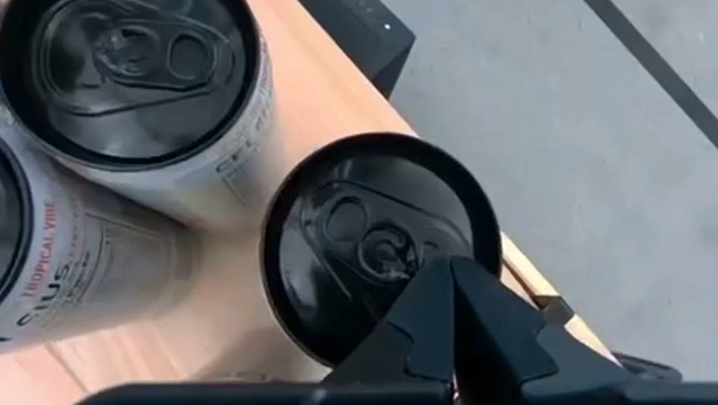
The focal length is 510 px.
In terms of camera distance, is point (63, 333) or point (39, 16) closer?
point (39, 16)

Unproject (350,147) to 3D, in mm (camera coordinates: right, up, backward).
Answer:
(-2, 13, -120)

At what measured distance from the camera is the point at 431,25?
1.374 m

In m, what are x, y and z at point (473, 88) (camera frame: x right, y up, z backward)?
(0.314, 0.310, -1.353)

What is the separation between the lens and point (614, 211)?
1330 mm

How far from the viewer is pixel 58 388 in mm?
382

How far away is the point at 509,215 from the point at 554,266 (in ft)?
0.586

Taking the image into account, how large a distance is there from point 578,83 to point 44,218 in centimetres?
149.0

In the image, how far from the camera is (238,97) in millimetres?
119

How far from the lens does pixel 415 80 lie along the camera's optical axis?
134.2 centimetres

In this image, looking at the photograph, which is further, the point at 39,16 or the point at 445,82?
the point at 445,82

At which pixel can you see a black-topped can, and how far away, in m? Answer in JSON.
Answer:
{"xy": [366, 240], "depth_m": 0.116}

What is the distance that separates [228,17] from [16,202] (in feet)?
0.197

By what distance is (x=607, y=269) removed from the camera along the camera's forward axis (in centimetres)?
130.0

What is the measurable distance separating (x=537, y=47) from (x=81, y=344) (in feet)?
4.599

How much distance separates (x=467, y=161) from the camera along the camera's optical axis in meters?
1.314

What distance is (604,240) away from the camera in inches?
51.71

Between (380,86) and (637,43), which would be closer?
(380,86)
